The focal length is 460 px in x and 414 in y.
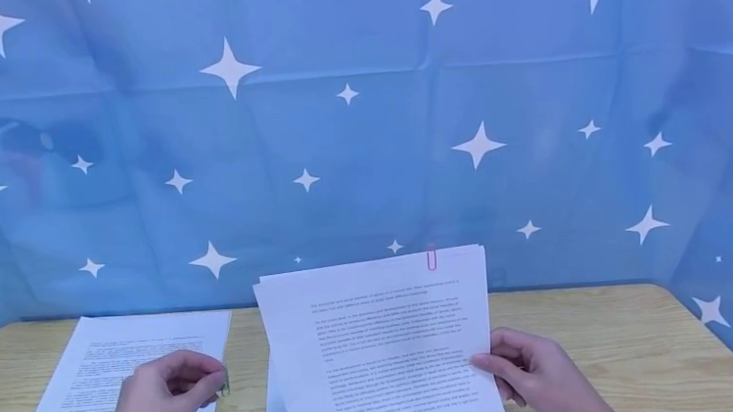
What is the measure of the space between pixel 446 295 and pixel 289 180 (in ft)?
0.87

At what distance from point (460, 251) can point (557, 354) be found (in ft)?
0.44

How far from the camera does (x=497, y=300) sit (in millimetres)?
692

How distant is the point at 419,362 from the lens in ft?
1.45

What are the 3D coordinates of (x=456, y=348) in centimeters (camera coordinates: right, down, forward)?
(8.9, 15.6, 44.5)

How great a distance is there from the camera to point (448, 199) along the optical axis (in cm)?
62.5

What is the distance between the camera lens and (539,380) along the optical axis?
0.41m

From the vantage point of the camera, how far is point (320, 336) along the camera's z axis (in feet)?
1.40

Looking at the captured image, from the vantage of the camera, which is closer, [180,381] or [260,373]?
[180,381]

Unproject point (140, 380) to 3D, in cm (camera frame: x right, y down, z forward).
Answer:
(-18.8, 16.0, 35.6)

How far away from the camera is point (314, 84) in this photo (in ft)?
1.74

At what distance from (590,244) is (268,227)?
18.04 inches

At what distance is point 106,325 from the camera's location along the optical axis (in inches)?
24.33

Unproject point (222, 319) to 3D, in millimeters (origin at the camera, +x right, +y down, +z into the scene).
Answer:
(-208, 181, 636)

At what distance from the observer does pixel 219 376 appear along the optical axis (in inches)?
16.43

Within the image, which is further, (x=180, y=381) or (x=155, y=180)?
(x=155, y=180)

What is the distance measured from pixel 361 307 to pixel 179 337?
32.8 cm

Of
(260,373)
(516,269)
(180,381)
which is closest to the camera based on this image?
(180,381)

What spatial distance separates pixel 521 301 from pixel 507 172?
222 millimetres

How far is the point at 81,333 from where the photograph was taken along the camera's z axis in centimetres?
59.8

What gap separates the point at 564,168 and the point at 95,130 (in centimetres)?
57.3

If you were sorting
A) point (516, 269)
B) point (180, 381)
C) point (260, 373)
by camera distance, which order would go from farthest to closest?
point (516, 269) > point (260, 373) > point (180, 381)

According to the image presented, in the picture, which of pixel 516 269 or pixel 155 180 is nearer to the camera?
pixel 155 180
